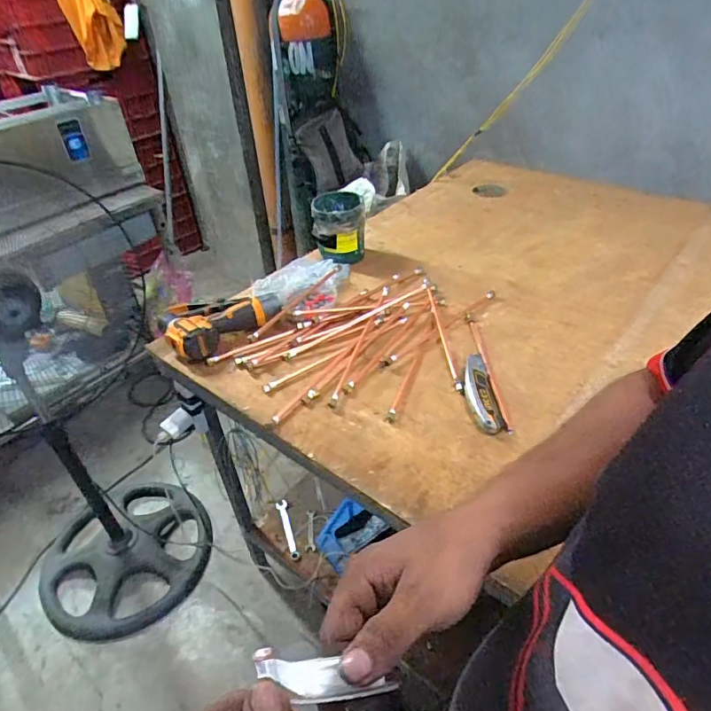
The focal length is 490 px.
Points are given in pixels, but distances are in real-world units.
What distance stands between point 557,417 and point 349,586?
0.537m

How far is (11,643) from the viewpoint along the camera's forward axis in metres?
1.271

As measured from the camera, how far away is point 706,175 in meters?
1.222

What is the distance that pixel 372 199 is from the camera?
1.607 m

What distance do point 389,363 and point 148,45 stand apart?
194.9cm

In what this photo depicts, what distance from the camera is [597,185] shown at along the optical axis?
1.389 meters

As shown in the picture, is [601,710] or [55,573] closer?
[601,710]

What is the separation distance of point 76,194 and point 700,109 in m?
1.714

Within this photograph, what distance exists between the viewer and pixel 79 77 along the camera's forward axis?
7.002ft

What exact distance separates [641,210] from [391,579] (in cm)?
127.5

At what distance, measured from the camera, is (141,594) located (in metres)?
1.361

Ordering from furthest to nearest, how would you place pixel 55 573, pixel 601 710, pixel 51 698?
1. pixel 55 573
2. pixel 51 698
3. pixel 601 710

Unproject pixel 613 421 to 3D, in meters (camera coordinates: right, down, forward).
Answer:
(0.185, 0.048, 0.357)

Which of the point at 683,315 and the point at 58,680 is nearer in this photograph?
the point at 683,315

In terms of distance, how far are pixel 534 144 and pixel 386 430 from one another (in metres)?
1.091

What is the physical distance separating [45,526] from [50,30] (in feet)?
6.015

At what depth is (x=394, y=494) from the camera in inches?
25.33

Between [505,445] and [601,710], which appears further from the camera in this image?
[505,445]

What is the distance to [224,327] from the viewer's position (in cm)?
89.3

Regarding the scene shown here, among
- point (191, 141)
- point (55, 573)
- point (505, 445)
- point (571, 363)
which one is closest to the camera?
point (505, 445)

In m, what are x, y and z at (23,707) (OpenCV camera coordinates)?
(-0.813, 0.861, 1.174)

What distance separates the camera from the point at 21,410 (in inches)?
65.40

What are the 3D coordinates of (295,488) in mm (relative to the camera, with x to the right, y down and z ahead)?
(-164, 365, 1339)
